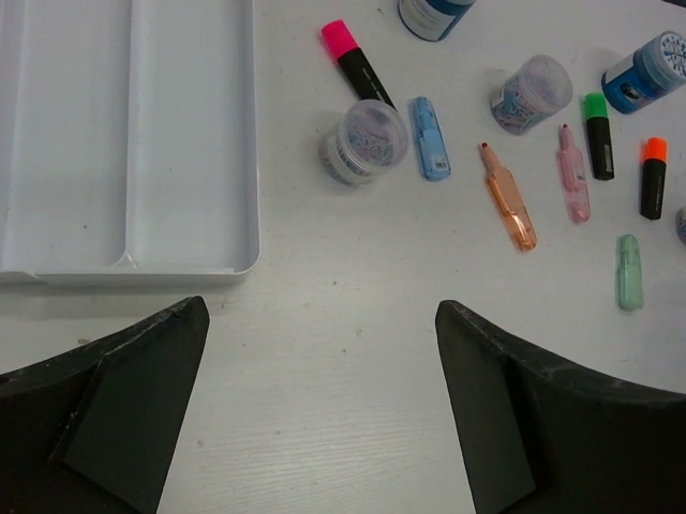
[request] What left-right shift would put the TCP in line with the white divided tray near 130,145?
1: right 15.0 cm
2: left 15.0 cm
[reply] 2
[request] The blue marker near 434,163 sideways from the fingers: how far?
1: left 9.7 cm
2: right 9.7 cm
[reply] 2
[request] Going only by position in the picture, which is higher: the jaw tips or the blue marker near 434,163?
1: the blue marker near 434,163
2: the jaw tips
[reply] 1
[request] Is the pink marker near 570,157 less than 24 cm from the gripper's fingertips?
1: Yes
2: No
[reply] 2
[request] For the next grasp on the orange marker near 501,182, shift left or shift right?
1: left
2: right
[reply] 2
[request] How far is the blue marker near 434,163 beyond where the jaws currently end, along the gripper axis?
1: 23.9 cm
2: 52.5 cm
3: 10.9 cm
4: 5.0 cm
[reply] 1
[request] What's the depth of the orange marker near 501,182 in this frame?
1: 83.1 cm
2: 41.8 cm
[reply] 2
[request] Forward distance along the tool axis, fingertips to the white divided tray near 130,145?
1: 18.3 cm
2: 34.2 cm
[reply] 1
